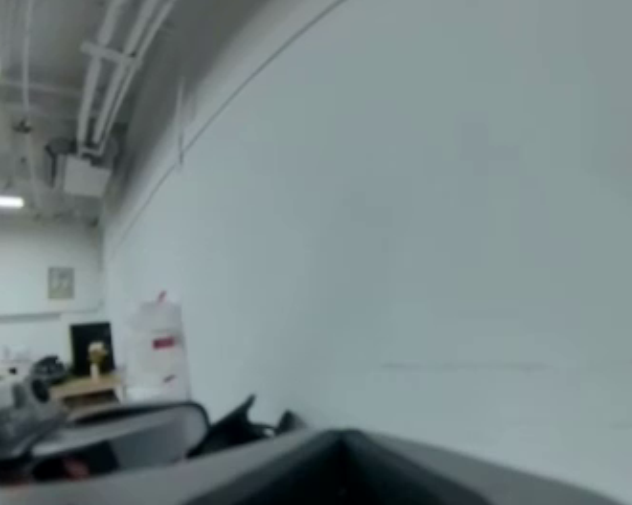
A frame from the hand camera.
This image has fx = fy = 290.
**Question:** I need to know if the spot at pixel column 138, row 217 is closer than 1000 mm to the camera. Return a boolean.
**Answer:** False

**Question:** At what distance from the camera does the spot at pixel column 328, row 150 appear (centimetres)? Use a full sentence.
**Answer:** Looking through the camera, the spot at pixel column 328, row 150 is about 77.3 cm away.

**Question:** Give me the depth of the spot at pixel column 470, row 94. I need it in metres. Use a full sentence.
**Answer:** The depth of the spot at pixel column 470, row 94 is 0.504 m.

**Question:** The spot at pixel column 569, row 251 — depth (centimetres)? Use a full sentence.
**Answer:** The spot at pixel column 569, row 251 appears at a camera distance of 36.6 cm.

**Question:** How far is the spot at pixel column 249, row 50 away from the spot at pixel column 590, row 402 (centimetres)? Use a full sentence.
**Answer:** The actual distance between the spot at pixel column 249, row 50 and the spot at pixel column 590, row 402 is close to 166.8 cm.

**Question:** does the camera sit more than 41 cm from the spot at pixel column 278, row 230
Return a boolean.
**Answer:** True

